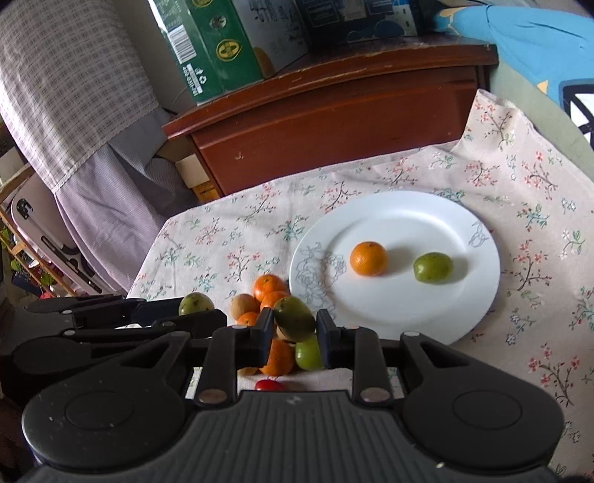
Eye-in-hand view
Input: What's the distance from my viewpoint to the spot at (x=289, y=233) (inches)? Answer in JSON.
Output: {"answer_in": 13.7}
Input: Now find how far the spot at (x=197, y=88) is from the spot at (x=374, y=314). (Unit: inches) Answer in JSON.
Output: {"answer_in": 14.1}
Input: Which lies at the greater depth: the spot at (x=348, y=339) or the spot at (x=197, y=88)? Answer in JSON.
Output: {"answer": "spot at (x=197, y=88)"}
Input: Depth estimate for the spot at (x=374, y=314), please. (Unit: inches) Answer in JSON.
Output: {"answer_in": 8.9}
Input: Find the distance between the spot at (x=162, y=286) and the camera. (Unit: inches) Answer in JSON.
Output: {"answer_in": 14.5}
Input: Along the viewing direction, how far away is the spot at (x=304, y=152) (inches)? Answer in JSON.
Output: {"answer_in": 15.3}
